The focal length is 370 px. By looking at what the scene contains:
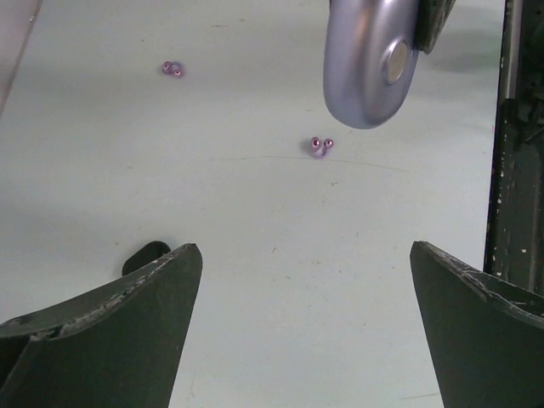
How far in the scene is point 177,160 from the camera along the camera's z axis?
507 mm

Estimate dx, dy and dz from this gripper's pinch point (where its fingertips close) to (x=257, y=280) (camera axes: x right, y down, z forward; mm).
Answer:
(-30, 74, 298)

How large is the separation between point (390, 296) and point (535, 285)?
0.157m

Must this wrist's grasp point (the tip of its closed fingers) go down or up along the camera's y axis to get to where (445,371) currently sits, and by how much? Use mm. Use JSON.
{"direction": "down", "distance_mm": 32}

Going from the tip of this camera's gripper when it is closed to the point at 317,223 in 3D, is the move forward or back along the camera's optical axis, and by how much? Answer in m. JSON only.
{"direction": "forward", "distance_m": 0.296}

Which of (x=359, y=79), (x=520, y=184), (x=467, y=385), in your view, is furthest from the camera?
(x=520, y=184)

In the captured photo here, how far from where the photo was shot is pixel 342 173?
450 mm

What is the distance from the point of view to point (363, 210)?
435mm

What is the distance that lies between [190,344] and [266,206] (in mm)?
190

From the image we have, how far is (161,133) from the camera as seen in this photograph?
20.54 inches

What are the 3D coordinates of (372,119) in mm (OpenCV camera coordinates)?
(39, -33, 139)

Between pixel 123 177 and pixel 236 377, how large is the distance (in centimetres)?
30.2

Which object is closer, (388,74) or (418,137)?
(388,74)

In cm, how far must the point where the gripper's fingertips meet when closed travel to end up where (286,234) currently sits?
30.2

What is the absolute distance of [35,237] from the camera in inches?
20.97

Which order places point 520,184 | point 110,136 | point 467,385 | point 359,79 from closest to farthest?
1. point 467,385
2. point 359,79
3. point 520,184
4. point 110,136

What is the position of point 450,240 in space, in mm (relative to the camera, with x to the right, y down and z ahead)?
(206, 42, 403)

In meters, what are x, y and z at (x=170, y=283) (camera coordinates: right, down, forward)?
(-0.033, 0.026, 0.122)

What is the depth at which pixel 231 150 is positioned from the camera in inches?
19.34

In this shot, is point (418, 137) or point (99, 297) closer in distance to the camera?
point (99, 297)

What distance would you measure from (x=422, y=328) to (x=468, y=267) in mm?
327

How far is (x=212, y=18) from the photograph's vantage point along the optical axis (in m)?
0.545

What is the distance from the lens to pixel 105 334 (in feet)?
0.284

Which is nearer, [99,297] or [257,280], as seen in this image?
[99,297]

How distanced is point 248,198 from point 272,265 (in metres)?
0.091

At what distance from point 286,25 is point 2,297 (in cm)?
53.6

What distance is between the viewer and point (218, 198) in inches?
18.94
